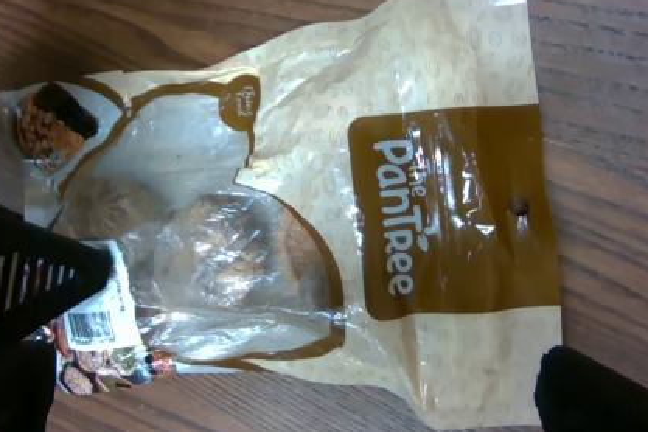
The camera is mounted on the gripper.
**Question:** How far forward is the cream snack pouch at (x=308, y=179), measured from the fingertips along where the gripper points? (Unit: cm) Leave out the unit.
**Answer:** 10.6

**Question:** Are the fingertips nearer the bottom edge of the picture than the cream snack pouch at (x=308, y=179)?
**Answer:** yes

